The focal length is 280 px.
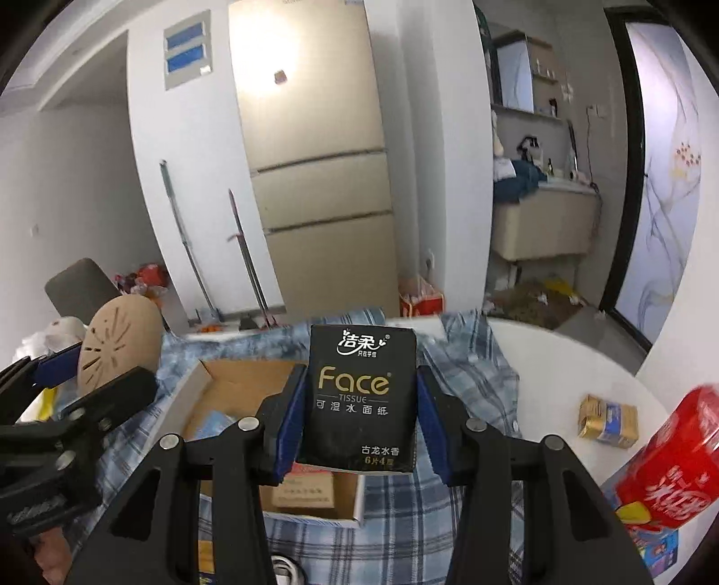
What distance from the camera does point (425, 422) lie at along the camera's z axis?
0.09 m

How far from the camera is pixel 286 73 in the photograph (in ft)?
2.35

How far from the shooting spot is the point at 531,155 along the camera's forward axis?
51.49 inches

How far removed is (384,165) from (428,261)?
73.4 centimetres

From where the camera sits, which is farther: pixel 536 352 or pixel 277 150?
pixel 277 150

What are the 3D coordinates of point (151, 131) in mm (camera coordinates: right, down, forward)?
(-1267, -1035, 1087)

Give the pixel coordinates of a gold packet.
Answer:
(608,421)

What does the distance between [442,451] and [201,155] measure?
5.702 feet

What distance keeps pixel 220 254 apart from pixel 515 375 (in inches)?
67.71

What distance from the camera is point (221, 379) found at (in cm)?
35.0

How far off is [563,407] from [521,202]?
1.14m

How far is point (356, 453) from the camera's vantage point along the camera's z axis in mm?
92

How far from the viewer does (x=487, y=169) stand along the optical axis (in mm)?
1033

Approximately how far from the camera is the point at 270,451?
2.54 inches

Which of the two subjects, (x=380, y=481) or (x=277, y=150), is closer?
(x=380, y=481)

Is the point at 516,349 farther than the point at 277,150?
No

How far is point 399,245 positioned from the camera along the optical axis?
167.8 cm

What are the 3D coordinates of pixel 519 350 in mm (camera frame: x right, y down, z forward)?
(232, 72, 346)

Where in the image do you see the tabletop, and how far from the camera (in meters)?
[562,374], 0.292 meters
